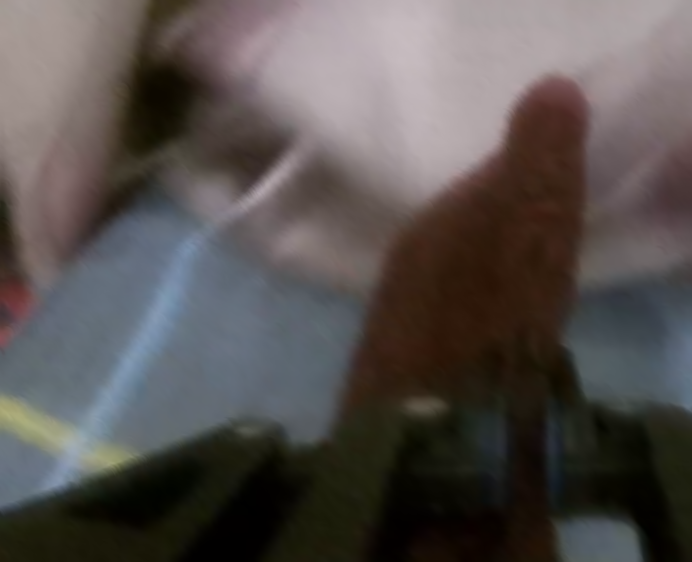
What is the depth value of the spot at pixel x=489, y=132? That's 25.5 cm.
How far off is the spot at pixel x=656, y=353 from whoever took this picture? The spot at pixel x=656, y=353 sits about 27.1 cm away.
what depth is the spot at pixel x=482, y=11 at The spot at pixel x=482, y=11 sits about 26.5 cm away.
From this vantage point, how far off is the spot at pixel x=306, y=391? 28.0 cm from the camera.
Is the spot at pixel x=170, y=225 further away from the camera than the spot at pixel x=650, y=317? Yes
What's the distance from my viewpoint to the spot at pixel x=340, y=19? It's roughly 28.5 cm from the lens.
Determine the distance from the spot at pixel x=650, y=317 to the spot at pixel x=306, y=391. The distance is about 13.0 cm.
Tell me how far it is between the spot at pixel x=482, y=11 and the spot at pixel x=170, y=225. Close to 16.5 cm.
